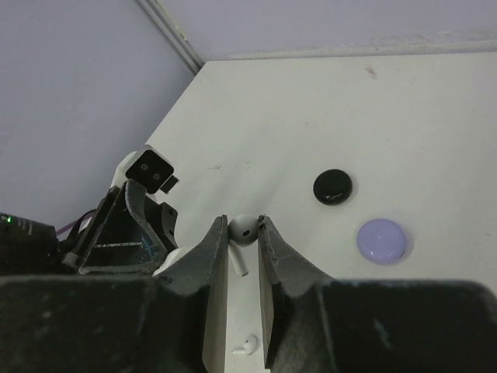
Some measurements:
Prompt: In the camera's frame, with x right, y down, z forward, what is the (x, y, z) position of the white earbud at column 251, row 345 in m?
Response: (0.003, 0.176, 0.336)

